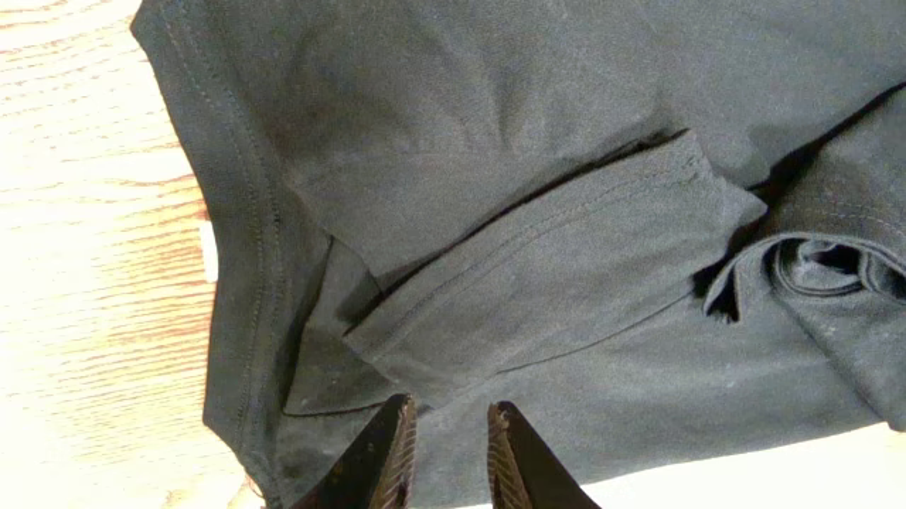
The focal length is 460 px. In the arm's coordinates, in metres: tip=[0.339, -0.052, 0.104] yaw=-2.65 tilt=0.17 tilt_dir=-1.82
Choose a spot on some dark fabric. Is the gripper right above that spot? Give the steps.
Dark fabric: at (514, 177)
Spot straight below the gripper: (423, 256)
Offset right in the picture: about 0.039 m
Offset up in the picture: about 0.031 m
Picture right, in the arm's axes = (cos(yaw), sin(yaw)) = (cos(-2.65), sin(-2.65)) = (-0.882, -0.472)
Picture up, in the arm's axes = (-sin(yaw), cos(yaw)) = (0.472, -0.882)
Move = offset right * picture right + offset up * picture up = 0.039 * (-0.882, -0.472) + 0.031 * (0.472, -0.882) = (-0.020, -0.046) m
Target = tip + move = (0.339, -0.052) + (-0.020, -0.046) = (0.319, -0.098) m
Length of the move = sqrt((-0.020)^2 + (-0.046)^2) = 0.050 m
Lined up (within 0.02 m)? 0.050 >= 0.02, so no
